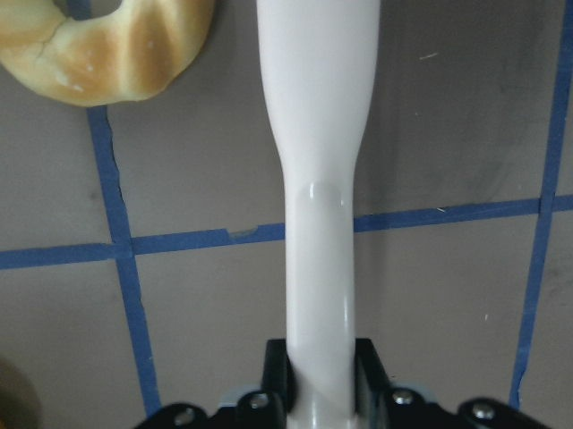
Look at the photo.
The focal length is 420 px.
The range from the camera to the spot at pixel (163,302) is 0.230 m.
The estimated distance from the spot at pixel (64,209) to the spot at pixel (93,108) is 0.052 m.
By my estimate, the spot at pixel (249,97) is 0.203 m from the camera.
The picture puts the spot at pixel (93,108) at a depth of 0.196 m.
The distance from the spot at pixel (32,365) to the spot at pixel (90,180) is 0.114 m.
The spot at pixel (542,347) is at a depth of 0.283 m.
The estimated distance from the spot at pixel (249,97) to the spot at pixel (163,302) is 0.120 m.
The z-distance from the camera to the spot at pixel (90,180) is 0.204 m.
